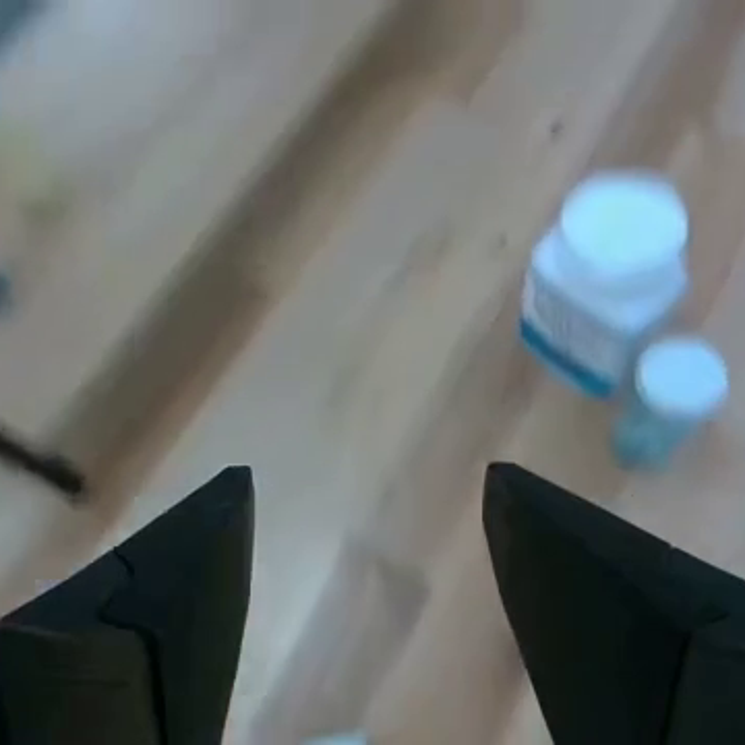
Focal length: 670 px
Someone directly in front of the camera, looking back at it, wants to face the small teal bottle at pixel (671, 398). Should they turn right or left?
left

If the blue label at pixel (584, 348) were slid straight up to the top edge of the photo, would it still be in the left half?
no

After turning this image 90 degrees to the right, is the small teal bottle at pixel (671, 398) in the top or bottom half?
bottom

